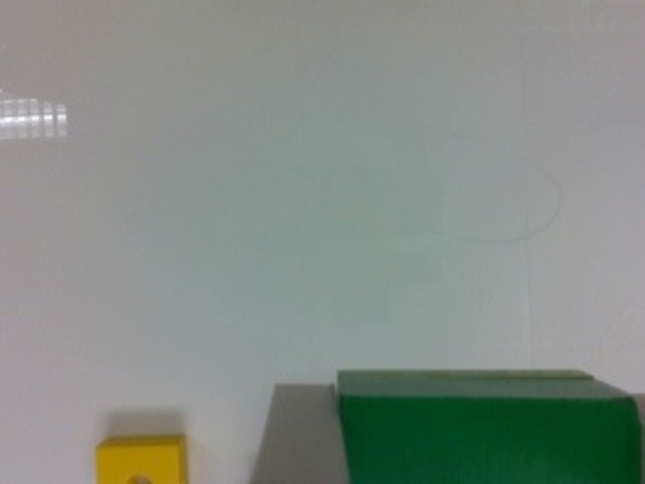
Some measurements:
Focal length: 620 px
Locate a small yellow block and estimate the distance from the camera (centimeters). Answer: 142,458, 37.1 cm
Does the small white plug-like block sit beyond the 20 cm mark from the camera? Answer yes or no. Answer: small white plug-like block not visible
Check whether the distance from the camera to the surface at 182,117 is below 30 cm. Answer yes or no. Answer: no
